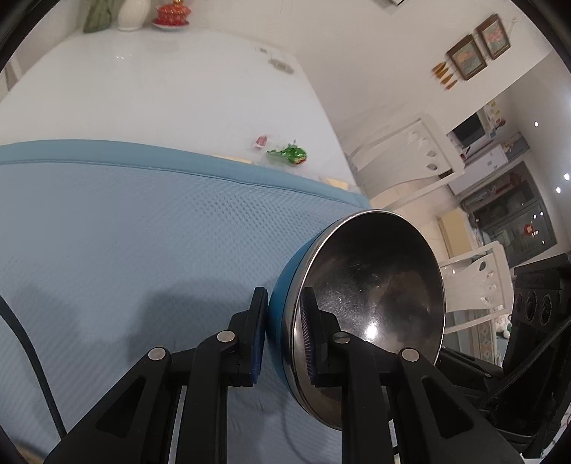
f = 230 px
Input: How much distance separates the camera from point (223,270)? Give it in millimeters.
Output: 210
Input: point (199,78) or point (150,126) nearer to camera
Output: point (150,126)
Input: Which is farther out, point (320,142) or point (234,274)?
Output: point (320,142)
Input: Which object lies further away from the lens, point (261,69) or point (243,323)?
Output: point (261,69)
Input: Point (261,69) to point (320,142), how far? Give it in millimeters.
Output: 254
